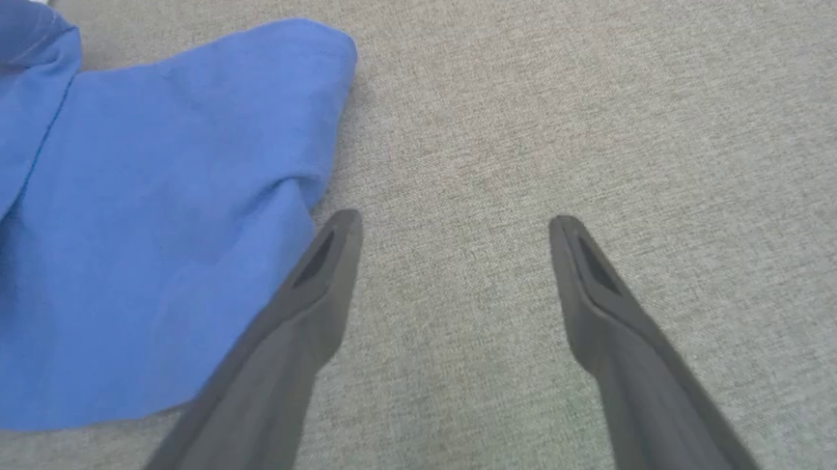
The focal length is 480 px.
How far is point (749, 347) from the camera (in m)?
0.14
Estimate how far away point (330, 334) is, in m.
0.09
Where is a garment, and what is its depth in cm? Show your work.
Location: (83, 201)
Edge pixels: (44, 429), (88, 73)
Apparent span = sqrt((88 - 44)**2 + (429 - 73)**2) = 359 px
Actual span ~ 13.0 cm
Distance = focal length * actual span / apparent span = 480 * 13.0 / 359 = 17.4 cm
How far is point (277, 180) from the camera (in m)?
0.14
